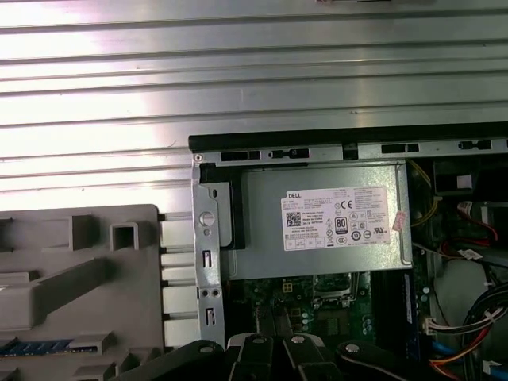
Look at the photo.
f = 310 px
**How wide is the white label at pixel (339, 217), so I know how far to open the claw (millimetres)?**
42 millimetres.

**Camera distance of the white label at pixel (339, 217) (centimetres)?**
22.6 centimetres.

